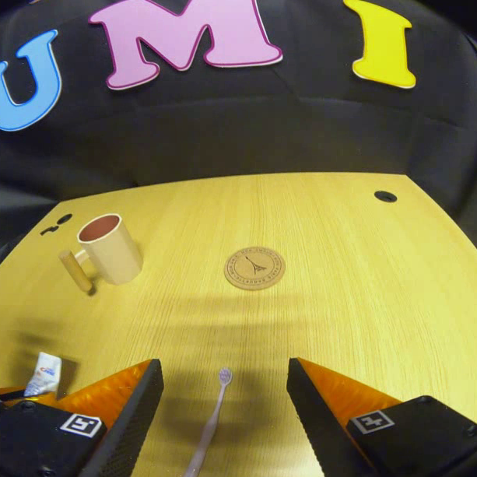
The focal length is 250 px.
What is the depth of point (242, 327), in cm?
29.6
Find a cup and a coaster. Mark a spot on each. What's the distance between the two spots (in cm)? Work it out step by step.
Cup: pixel (110, 250), depth ≈ 35.2 cm
Coaster: pixel (255, 265), depth ≈ 37.3 cm
Offset in the image plane ≈ 21.9 cm
Depth offset = 37.3 - 35.2 = 2.1 cm
Straight-line distance = sqrt(offset in the image plane^2 + depth offset^2) = sqrt(21.9^2 + 2.1^2) = 22.0 cm
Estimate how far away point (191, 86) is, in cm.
40.6
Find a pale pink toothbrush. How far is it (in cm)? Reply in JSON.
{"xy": [210, 430], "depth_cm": 19.7}
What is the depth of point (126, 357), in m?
0.28
